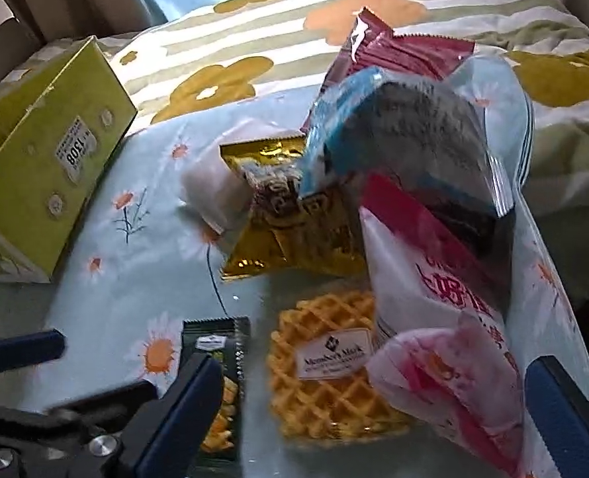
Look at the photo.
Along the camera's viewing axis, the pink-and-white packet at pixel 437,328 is 14.2 cm out.
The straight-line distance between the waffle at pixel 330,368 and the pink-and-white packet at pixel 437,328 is 7.0 cm.
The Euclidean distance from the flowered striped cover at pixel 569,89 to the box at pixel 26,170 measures 65.8 cm.
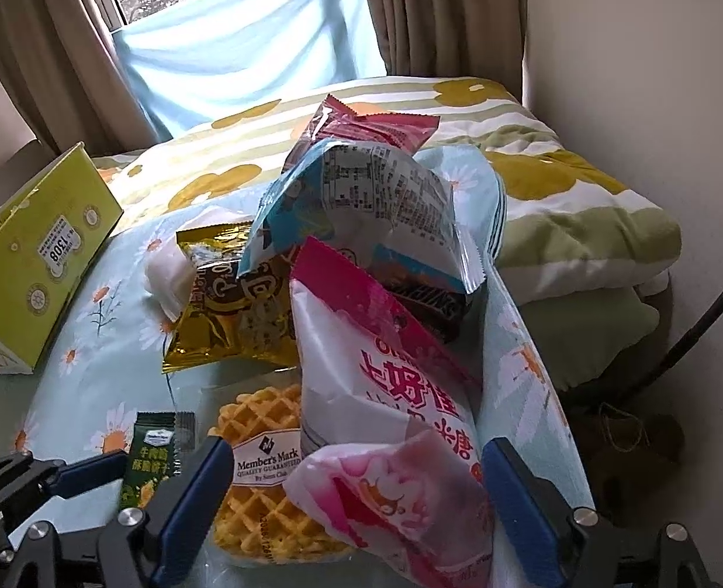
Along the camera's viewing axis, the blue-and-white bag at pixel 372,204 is 17.0 cm out.
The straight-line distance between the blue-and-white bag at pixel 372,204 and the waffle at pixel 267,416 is 11.0 cm.
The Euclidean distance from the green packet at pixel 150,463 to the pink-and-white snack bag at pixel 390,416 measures 15.9 cm.
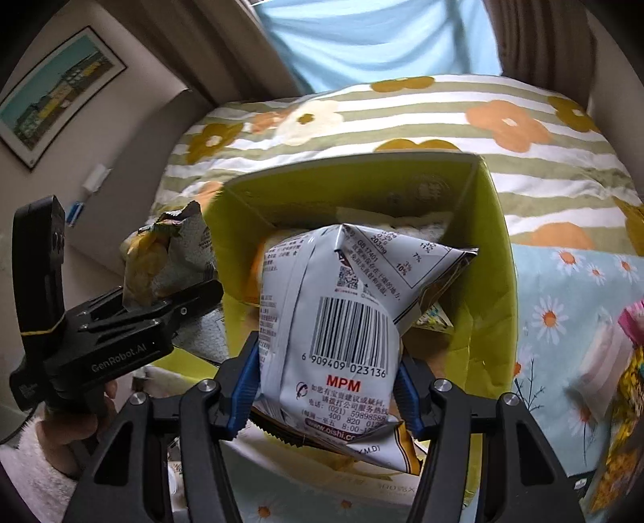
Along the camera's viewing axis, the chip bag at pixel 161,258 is 13.4 cm out.
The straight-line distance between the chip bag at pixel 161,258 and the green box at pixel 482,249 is 22.5 cm.
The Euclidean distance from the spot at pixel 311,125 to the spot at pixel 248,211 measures 67.2 cm.
